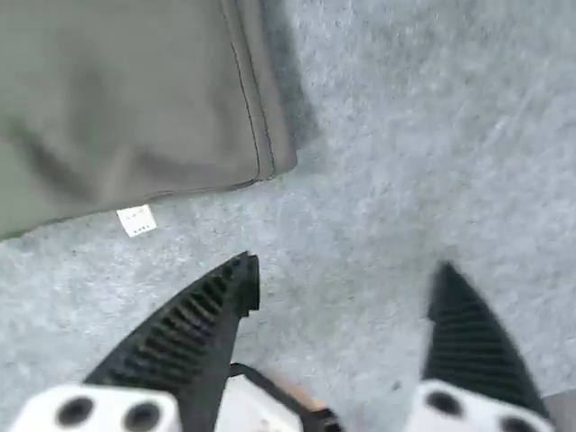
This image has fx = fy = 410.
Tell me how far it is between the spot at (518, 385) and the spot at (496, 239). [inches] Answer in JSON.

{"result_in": 6.2}

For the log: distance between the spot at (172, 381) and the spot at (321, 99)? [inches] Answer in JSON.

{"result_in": 6.0}

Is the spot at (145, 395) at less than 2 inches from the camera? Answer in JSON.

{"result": false}

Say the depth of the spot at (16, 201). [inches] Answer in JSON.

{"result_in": 8.3}

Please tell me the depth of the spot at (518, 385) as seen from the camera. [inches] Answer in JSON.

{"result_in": 3.2}

